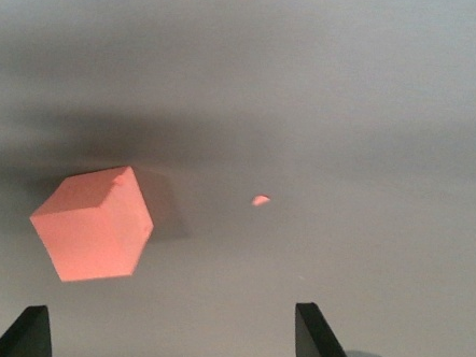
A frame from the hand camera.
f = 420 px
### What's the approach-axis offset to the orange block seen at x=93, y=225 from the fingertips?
0.111 m or so.

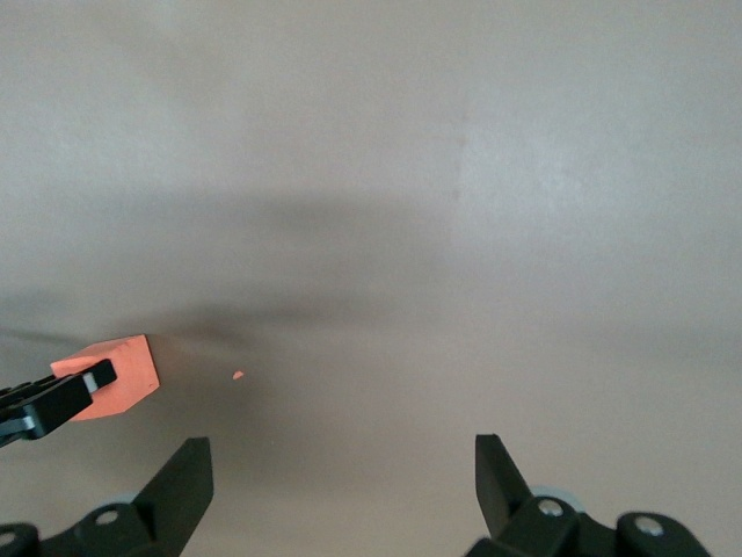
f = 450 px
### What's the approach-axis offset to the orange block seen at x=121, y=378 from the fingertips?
0.252 m or so.

